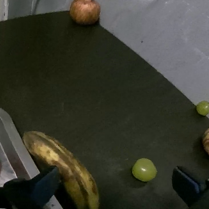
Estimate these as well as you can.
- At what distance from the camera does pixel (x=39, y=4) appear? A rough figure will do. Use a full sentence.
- The camera is separated from pixel (x=39, y=4) by 24 in.
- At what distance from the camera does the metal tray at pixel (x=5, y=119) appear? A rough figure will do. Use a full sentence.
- The camera is separated from the metal tray at pixel (x=5, y=119) by 8 in.
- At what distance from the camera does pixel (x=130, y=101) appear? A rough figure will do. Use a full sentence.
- The camera is separated from pixel (x=130, y=101) by 12 in.
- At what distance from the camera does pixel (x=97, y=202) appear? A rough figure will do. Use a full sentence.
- The camera is separated from pixel (x=97, y=202) by 7 in.
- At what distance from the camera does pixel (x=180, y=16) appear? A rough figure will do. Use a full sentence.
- The camera is separated from pixel (x=180, y=16) by 13 in.
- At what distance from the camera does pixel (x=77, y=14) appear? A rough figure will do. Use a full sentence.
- The camera is separated from pixel (x=77, y=14) by 16 in.
